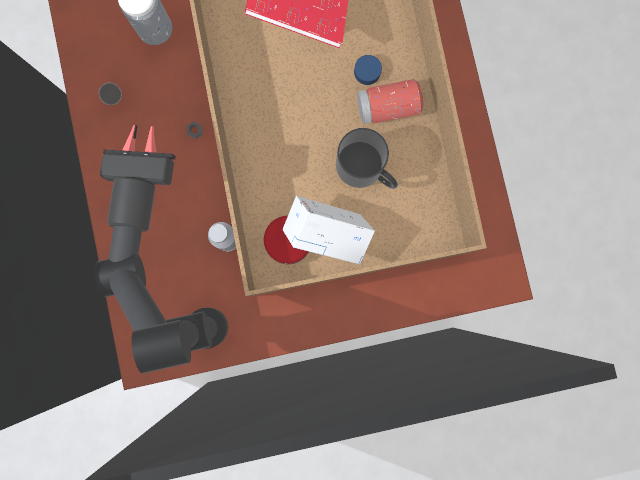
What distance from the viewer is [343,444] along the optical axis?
2064 millimetres

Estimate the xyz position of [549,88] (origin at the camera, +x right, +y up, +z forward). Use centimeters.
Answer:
(72.8, 48.0, 215.9)

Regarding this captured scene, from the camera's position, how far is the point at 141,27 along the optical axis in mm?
1169

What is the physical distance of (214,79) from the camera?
1.24m

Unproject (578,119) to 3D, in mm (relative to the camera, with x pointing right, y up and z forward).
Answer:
(817, 381, 2151)

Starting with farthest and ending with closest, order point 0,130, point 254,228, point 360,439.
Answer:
point 360,439
point 0,130
point 254,228

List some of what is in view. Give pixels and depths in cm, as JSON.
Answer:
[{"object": "jar", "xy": [390, 101], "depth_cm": 118.5}, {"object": "mug", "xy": [363, 159], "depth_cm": 123.5}]

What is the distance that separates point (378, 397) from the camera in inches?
44.09

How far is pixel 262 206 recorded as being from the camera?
1.23 meters

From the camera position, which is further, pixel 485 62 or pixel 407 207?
pixel 485 62

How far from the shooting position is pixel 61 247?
4.994 ft

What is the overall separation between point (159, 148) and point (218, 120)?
0.491 ft

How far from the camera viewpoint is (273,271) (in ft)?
4.01

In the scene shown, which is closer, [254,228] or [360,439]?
[254,228]

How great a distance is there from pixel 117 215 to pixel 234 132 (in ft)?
1.09

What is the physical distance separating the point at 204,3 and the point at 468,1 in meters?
1.19

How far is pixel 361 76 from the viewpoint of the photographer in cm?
122.8

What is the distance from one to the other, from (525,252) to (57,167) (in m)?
1.37
